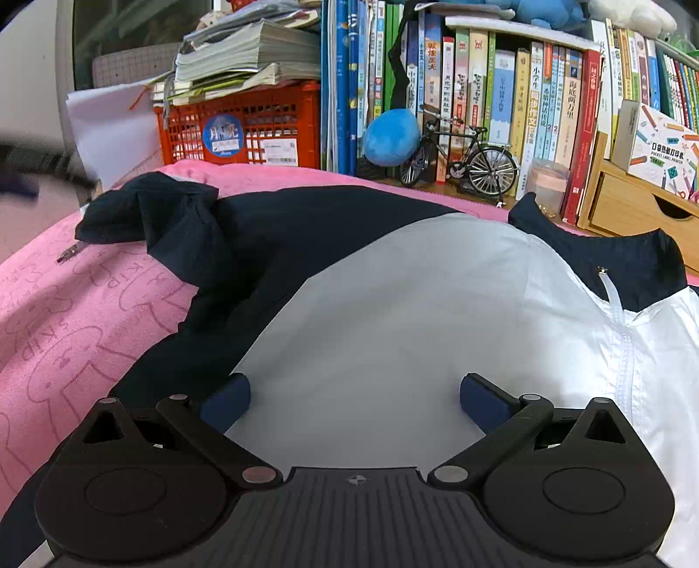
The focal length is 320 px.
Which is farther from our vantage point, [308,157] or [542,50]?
[308,157]

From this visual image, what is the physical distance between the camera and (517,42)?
10.70 inches

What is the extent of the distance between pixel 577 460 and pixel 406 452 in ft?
0.235

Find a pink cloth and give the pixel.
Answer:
(66, 332)

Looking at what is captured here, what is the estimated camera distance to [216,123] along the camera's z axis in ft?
1.458

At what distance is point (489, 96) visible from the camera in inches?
12.90

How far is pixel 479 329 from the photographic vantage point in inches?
5.58

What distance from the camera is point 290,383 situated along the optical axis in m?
0.129

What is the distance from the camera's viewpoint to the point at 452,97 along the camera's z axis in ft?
1.136

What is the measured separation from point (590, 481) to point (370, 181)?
420 millimetres

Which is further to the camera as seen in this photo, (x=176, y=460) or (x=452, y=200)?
(x=452, y=200)

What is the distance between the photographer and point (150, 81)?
1.367 feet

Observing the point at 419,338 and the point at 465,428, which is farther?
the point at 419,338

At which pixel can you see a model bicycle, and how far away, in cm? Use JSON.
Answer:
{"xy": [463, 157], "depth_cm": 37.6}

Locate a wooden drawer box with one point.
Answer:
(634, 214)

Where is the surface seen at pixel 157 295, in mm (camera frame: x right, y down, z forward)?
(-146, -5, 208)

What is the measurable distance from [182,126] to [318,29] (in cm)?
30.6

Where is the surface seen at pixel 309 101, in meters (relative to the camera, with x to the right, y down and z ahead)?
(-0.062, -0.260, 0.367)

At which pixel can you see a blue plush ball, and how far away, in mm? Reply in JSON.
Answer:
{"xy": [391, 138], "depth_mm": 344}

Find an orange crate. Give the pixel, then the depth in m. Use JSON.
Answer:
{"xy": [245, 131], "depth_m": 0.434}

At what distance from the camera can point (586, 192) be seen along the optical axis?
1.004 ft

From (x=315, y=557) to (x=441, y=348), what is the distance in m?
0.111

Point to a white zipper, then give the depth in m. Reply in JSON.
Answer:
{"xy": [623, 341], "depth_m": 0.143}
